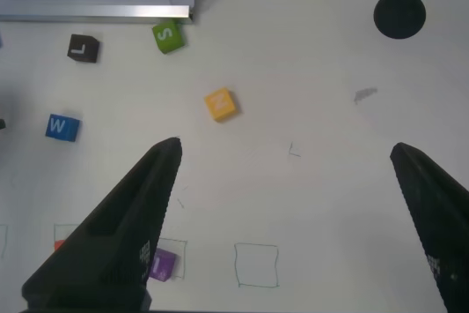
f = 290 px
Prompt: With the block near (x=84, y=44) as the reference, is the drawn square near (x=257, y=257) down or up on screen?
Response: down

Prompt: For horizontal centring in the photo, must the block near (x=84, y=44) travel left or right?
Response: right

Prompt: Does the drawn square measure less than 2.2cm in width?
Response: no

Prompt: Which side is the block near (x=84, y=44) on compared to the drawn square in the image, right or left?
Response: left

